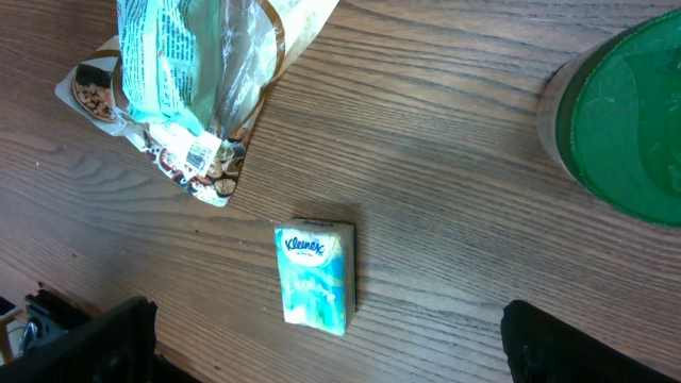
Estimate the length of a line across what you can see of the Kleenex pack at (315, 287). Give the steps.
Real span ≈ 7.8 cm
Endpoints: (314, 220), (316, 328)
Apparent span = √((316 − 314)² + (328 − 220)²) = 108 px
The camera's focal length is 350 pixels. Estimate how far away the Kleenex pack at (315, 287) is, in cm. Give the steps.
Depth = focal length × real span / apparent span = 350 × 7.8 / 108 = 25.3 cm
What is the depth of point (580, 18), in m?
0.168
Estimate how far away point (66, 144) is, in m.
0.355
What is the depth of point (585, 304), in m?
0.197
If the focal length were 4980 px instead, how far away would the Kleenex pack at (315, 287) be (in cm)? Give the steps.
Depth = focal length × real span / apparent span = 4980 × 7.8 / 108 = 359.7 cm
